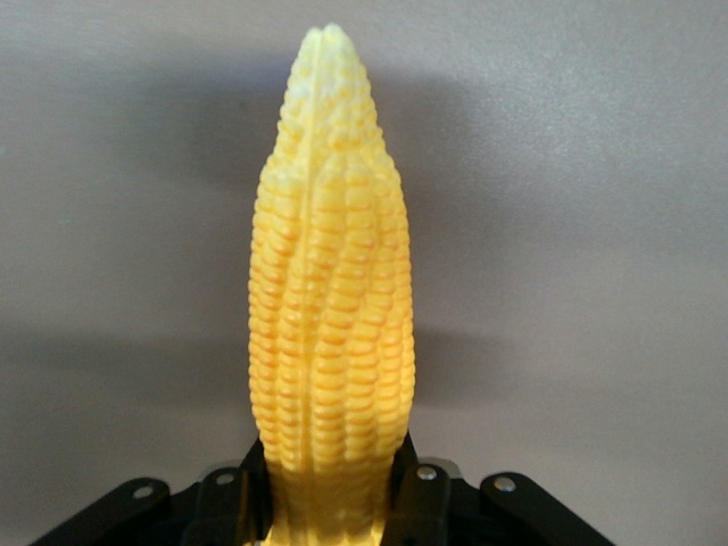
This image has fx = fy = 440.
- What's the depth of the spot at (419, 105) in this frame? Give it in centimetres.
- The depth is 14.4 cm.
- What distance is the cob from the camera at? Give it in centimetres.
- I'd say 10.6 cm.
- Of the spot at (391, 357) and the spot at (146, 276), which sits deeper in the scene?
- That's the spot at (146, 276).
